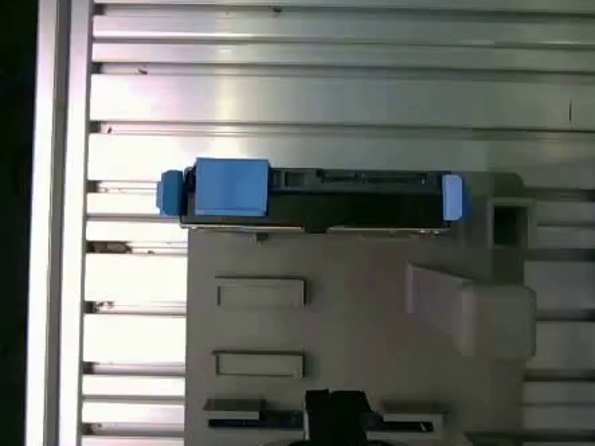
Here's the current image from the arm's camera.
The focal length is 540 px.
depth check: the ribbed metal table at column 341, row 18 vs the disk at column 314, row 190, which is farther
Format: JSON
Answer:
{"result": "ribbed metal table"}
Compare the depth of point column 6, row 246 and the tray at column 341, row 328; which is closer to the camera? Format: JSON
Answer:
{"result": "tray at column 341, row 328"}
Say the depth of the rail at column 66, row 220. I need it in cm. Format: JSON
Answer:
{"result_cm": 35.3}
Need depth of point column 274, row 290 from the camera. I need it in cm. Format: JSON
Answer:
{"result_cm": 33.6}
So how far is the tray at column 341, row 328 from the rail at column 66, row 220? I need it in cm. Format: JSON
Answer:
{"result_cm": 19.5}
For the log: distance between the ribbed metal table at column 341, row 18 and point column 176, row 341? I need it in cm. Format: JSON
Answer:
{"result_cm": 24.2}
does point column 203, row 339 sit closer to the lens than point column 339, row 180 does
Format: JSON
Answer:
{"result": false}
